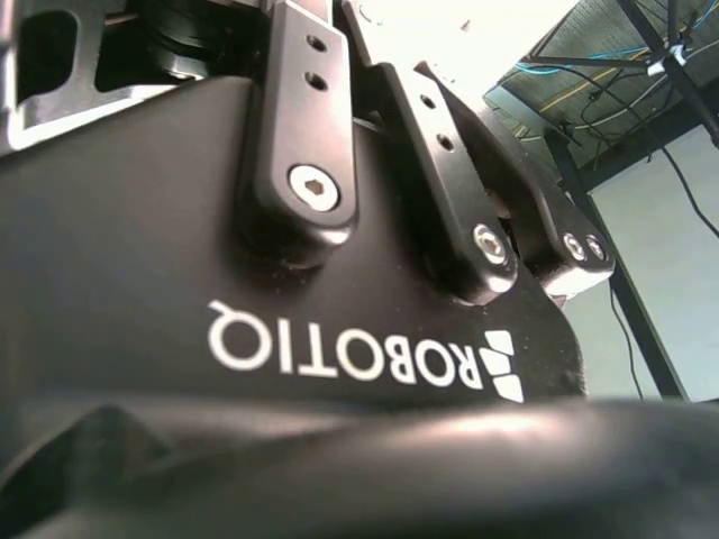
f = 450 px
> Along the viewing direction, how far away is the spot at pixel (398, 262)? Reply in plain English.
Estimated at 8.5 centimetres.
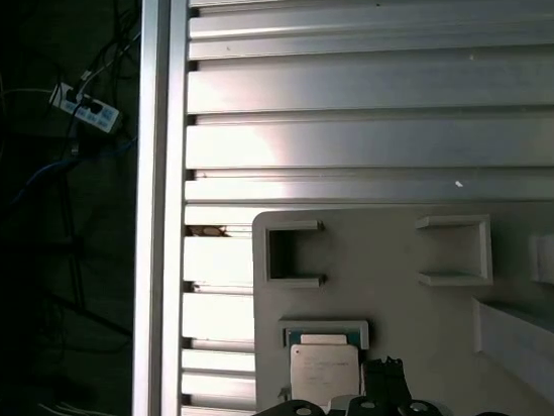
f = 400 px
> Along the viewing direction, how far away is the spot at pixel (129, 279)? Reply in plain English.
Estimated at 115.6 centimetres.
